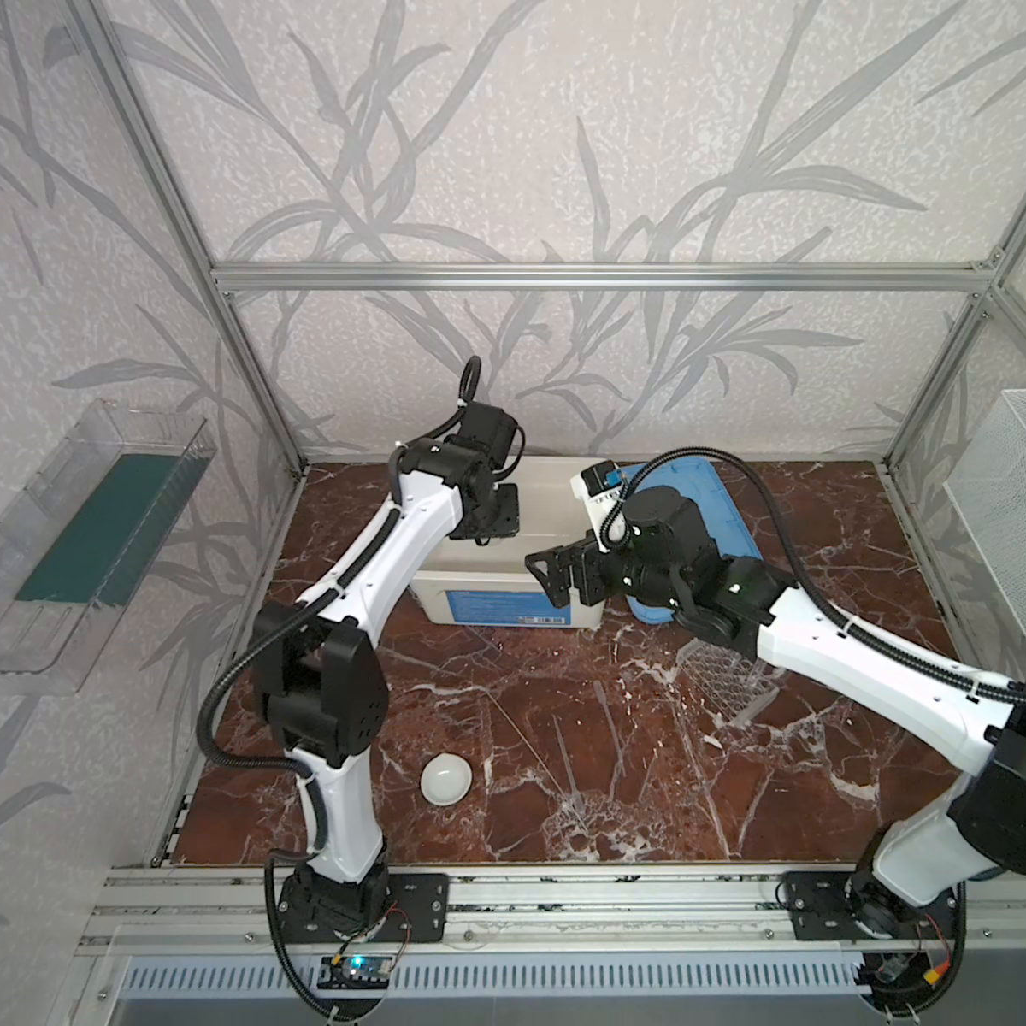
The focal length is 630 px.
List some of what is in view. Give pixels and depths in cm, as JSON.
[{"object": "white ceramic evaporating dish", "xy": [445, 779], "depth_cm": 83.9}, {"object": "aluminium base rail", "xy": [135, 911], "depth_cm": 76.6}]
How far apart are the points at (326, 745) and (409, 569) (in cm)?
16.0
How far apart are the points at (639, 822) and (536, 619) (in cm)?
31.6
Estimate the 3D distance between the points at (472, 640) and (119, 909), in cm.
53.5
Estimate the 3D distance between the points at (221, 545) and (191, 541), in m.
0.08
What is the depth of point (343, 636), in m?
0.48
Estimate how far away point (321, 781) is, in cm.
55.3
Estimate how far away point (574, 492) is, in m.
0.69
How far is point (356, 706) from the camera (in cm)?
50.2
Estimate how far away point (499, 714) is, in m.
0.91
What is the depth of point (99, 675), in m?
0.77
